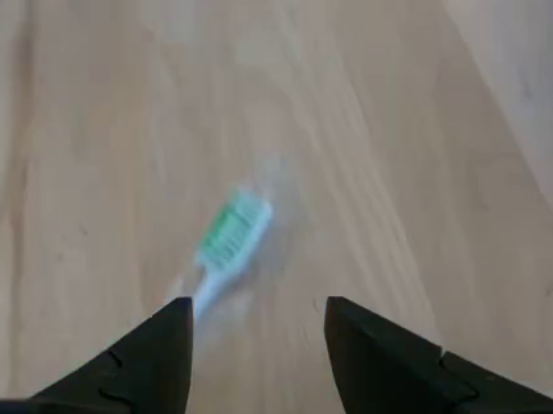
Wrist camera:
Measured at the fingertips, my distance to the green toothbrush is 40 millimetres.
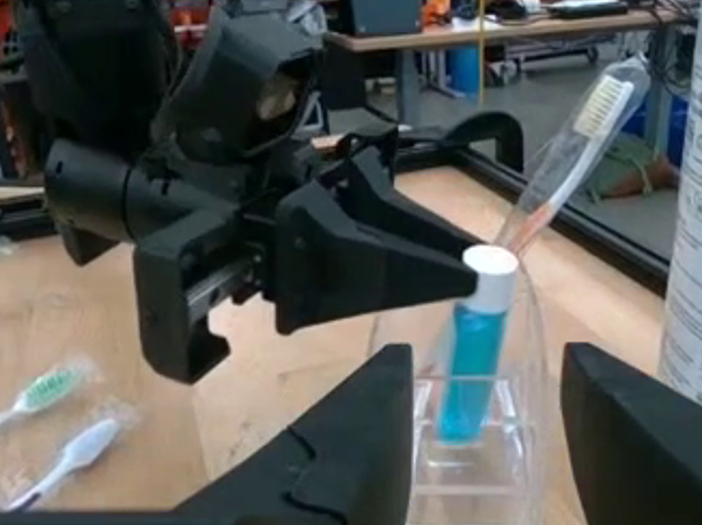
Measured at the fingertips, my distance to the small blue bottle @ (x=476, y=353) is 182 millimetres.
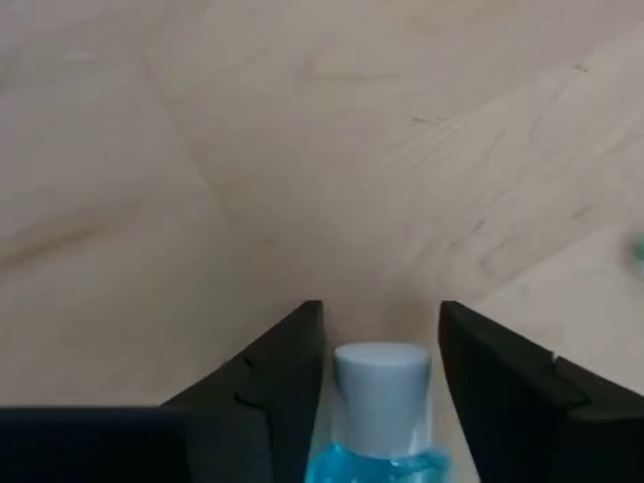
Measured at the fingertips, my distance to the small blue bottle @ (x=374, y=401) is 27 millimetres.
